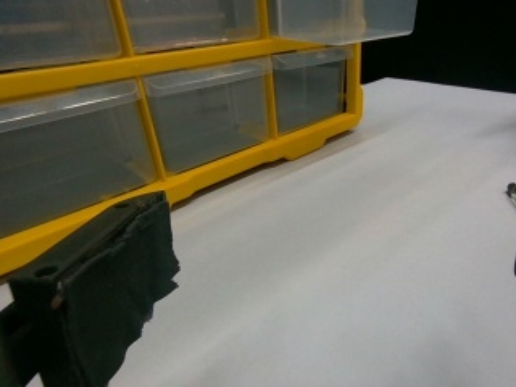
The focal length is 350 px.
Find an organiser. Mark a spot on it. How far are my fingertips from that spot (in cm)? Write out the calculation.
Where the fingertips would meet: at (341, 216), depth ~ 11.4 cm
Organiser: at (207, 100), depth ~ 29.4 cm
Ahead = object depth - fingertip depth = 29.4 - 11.4 = 18.0 cm
Right of the fingertips ~ -9.7 cm
Down from the fingertips ~ -8.6 cm
Distance = sqrt(ahead**2 + right**2 + down**2) = sqrt(18.0**2 + (-9.7)**2 + (-8.6)**2) = 22.2 cm
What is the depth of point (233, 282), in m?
0.21
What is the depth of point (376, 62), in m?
0.75
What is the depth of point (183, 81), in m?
0.26
